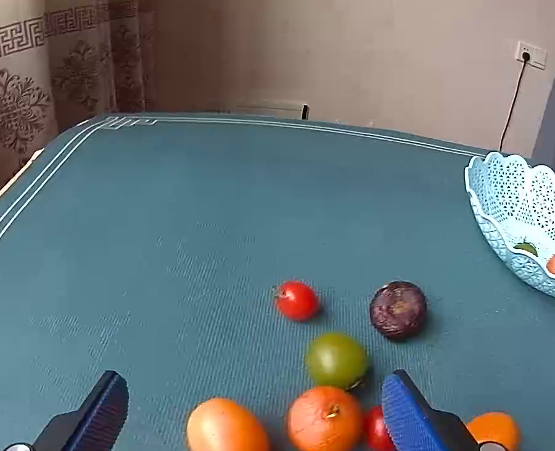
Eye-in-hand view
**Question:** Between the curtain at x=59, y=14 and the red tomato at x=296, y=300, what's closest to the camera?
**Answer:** The red tomato is nearer the lens.

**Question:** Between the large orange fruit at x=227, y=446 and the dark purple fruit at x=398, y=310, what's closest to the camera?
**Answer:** The large orange fruit is nearer the lens.

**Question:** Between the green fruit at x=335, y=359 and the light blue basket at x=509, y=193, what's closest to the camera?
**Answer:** The green fruit is nearer the lens.

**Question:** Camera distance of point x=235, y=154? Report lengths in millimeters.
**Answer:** About 442 millimeters.

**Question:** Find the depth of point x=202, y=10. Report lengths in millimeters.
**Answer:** Its depth is about 1240 millimeters.

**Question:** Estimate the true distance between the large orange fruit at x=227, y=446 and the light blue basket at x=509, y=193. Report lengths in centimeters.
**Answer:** Looks like 41.4 centimeters.

